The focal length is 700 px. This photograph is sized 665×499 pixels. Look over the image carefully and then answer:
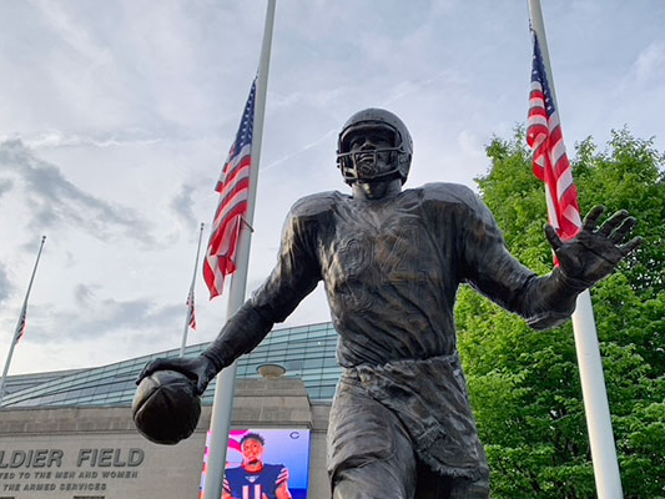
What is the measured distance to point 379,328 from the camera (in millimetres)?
2647

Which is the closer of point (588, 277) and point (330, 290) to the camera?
point (588, 277)

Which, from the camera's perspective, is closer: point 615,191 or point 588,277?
point 588,277

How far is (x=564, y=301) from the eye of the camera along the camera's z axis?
2447 mm

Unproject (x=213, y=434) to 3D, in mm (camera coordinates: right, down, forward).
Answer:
(-1823, 2849, 10753)

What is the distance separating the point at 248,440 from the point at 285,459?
1526 mm

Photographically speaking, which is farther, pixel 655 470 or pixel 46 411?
pixel 46 411

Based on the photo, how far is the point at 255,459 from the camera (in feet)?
81.3

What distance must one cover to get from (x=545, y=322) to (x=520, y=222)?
43.3 feet

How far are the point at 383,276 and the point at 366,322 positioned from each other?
19 cm

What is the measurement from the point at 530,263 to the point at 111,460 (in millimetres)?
19731

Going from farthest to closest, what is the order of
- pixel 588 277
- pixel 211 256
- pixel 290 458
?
pixel 290 458 > pixel 211 256 > pixel 588 277

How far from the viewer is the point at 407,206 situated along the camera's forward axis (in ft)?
9.35

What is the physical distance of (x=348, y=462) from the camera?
90.9 inches

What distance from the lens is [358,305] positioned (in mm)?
2709

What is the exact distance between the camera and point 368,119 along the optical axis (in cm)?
292

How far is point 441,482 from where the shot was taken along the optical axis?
2405 mm

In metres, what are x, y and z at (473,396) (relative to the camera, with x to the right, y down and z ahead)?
(2.53, 2.63, 12.56)

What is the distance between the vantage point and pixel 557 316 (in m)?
2.50

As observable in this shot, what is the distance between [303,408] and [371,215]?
930 inches

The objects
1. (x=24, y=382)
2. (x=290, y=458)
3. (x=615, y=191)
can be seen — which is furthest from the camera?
(x=24, y=382)

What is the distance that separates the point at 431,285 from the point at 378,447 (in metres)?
0.67

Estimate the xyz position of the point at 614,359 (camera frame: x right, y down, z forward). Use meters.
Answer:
(5.12, 2.01, 12.72)
